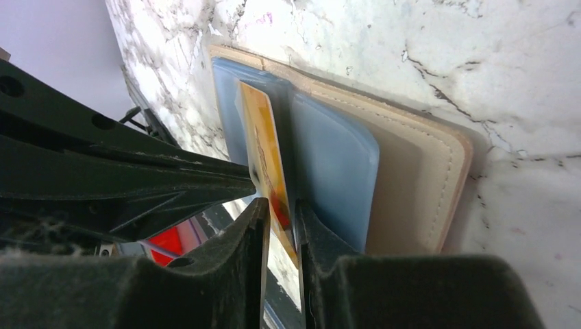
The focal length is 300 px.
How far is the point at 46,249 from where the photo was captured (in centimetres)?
13.7

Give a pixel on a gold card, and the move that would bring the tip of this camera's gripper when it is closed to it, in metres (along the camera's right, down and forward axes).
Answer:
(264, 144), offset (-0.007, -0.029, -0.016)

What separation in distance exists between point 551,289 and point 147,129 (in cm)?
53.8

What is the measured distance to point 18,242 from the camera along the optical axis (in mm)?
119

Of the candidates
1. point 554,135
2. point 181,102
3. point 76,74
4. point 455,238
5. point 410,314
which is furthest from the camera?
point 76,74

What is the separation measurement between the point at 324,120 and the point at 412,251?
53 millimetres

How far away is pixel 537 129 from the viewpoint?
6.2 cm

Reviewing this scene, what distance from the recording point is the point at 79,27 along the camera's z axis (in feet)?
1.790

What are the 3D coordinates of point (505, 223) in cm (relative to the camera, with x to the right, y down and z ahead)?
(5.3, 1.4, 7.4)

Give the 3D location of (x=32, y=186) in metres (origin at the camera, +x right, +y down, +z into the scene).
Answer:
(-0.096, 0.007, 0.108)

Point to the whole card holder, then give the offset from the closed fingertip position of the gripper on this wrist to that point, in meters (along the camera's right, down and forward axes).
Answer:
(411,172), offset (0.040, -0.017, -0.062)

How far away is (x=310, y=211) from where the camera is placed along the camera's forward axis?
0.120 metres

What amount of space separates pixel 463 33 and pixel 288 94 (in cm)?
6.8

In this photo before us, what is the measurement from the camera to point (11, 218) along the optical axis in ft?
0.379

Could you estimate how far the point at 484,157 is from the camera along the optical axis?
0.073 meters

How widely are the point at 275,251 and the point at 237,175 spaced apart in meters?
0.084

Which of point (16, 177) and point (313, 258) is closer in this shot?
point (313, 258)

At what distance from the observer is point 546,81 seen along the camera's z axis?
0.190ft

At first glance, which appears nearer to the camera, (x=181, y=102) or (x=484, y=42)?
(x=484, y=42)
